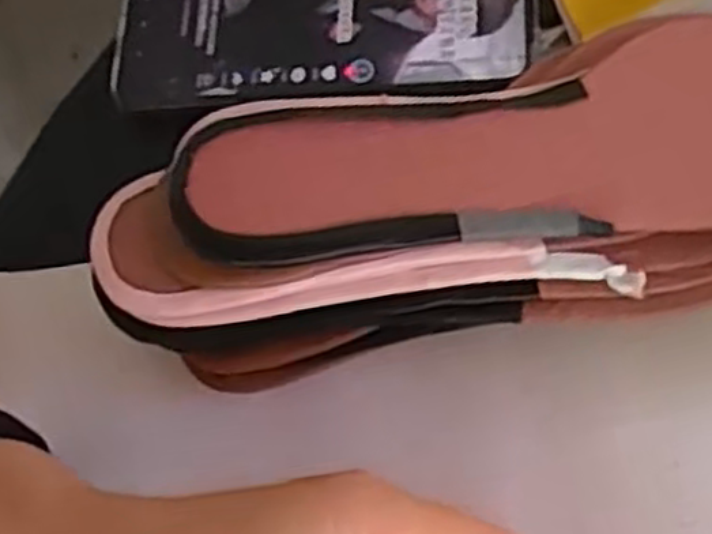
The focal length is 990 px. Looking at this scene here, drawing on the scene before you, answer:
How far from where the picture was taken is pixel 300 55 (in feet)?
1.24

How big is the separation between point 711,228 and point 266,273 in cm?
13.4

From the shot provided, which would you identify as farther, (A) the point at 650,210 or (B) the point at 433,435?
(B) the point at 433,435

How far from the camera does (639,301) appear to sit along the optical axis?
302 millimetres

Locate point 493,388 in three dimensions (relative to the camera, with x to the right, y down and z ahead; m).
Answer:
(0.045, 0.040, 0.319)

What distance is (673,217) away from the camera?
29.4cm

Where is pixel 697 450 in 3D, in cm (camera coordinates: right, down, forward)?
(10.8, 5.8, 30.8)

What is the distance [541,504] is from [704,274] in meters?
0.09

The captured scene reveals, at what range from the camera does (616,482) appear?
31.0cm

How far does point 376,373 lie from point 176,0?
0.580 feet

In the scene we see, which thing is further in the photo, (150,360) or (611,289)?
(150,360)

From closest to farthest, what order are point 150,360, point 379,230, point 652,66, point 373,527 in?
1. point 373,527
2. point 379,230
3. point 652,66
4. point 150,360

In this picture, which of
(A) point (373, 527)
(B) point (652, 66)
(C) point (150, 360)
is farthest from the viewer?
(C) point (150, 360)

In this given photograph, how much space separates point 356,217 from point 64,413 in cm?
13.4

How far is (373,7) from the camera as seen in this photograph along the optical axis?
381 mm

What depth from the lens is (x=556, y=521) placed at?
311 mm

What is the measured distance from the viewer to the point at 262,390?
0.33 meters

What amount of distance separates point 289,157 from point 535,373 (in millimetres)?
106

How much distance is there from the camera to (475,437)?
319 millimetres

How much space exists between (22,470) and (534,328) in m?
0.16

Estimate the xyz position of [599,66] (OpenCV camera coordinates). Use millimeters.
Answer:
(79, -65, 317)

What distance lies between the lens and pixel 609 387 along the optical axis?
31.4 cm

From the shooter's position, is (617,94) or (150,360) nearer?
(617,94)
